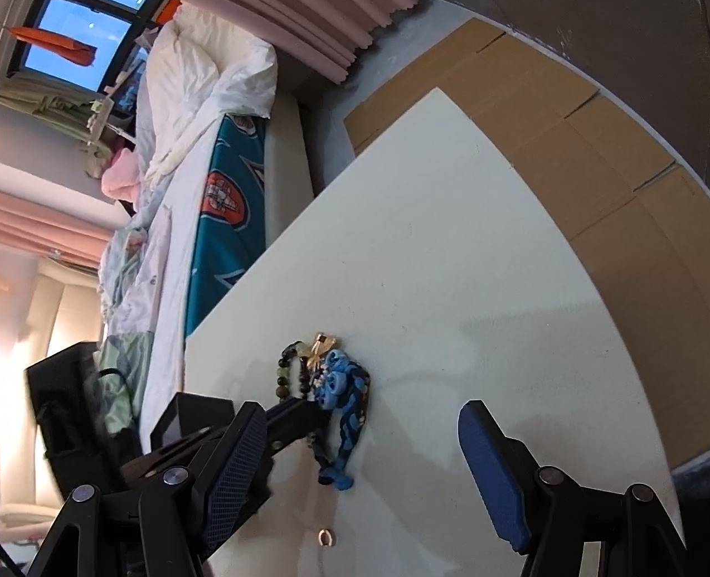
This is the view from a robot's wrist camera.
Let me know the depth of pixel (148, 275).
81.9 cm.
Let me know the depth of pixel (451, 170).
19.8 cm.
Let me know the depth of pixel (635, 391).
9.4 cm.
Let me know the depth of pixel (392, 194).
23.1 cm.
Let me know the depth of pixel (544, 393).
12.3 cm.
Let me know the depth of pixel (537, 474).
7.0 cm.
